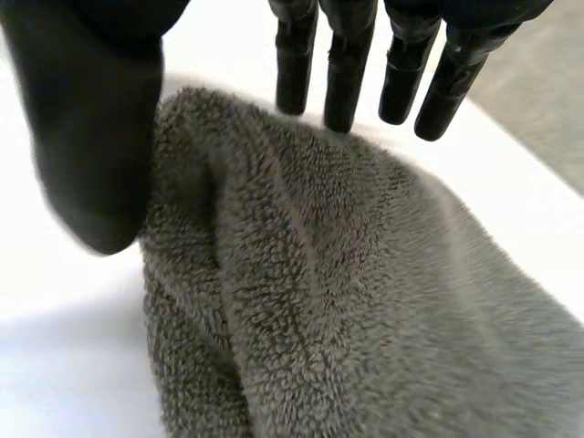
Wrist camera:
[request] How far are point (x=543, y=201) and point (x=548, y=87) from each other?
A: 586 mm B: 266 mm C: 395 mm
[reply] B
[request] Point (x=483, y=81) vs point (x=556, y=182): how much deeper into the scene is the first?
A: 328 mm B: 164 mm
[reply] B
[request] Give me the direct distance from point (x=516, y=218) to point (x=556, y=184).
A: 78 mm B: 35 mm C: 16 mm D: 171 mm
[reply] D
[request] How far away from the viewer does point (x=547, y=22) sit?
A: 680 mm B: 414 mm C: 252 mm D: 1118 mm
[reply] A
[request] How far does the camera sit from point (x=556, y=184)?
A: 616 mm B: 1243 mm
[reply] A
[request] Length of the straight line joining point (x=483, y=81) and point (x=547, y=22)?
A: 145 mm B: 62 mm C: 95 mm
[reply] A
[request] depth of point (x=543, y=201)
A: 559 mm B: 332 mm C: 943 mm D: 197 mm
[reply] A
